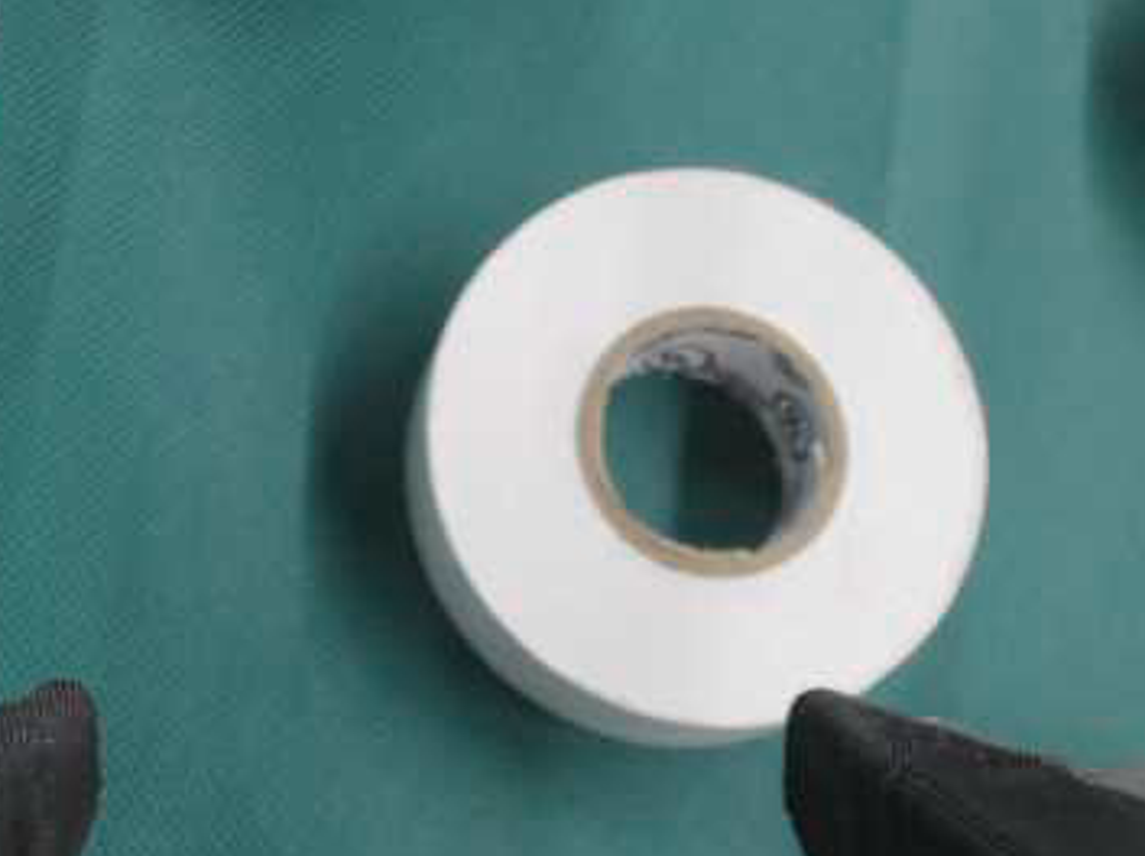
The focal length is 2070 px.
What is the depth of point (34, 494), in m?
0.269
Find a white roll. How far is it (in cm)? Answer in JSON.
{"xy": [517, 536], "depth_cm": 26.2}
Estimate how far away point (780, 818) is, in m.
0.278
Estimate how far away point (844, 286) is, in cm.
27.5
